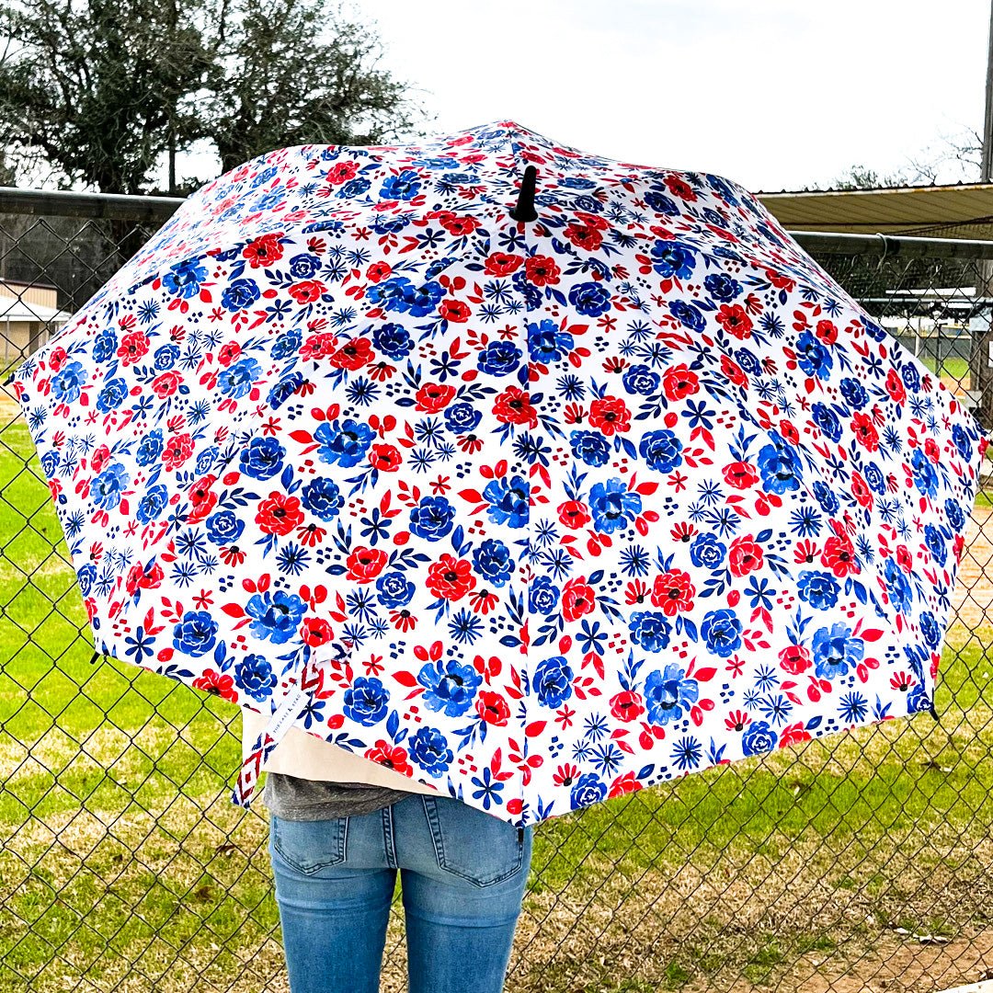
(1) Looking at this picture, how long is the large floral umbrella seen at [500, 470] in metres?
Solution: I'd say 1.2 meters.
